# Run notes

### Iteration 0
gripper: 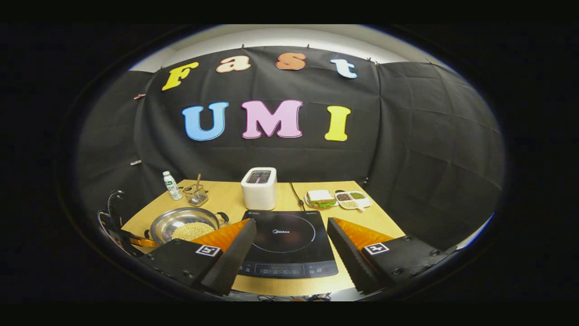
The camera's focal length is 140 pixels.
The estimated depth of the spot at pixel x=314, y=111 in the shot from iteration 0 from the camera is 0.707 metres.

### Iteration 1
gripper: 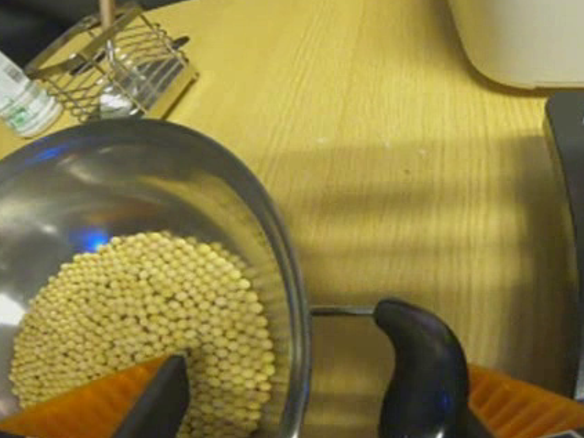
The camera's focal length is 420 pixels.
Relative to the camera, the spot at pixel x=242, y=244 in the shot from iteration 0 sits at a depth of 0.095 metres.
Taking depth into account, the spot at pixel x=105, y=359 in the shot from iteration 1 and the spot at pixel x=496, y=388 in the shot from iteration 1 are 0.175 metres apart.
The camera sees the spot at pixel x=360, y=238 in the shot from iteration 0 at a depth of 0.087 metres.
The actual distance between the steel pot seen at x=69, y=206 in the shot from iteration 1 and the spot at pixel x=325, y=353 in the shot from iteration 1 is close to 0.164 metres.
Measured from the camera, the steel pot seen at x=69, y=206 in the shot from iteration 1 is 0.213 metres away.
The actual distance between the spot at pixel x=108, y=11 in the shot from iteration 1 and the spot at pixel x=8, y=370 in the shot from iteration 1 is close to 0.286 metres.
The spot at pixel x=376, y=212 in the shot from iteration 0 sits 0.481 metres from the camera.
